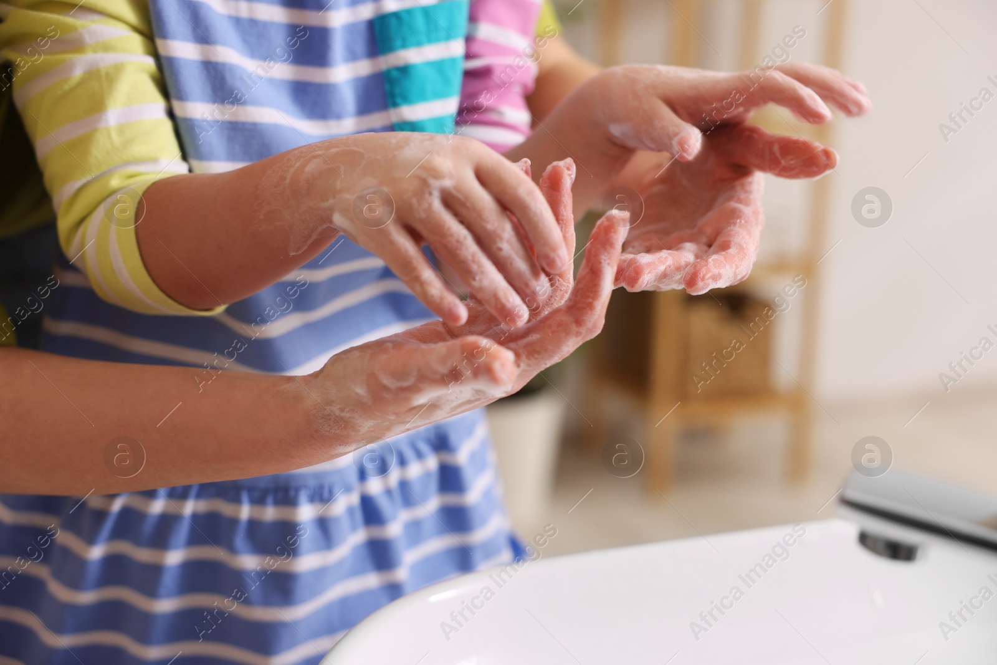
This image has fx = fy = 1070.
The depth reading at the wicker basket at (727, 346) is 1.81 m.
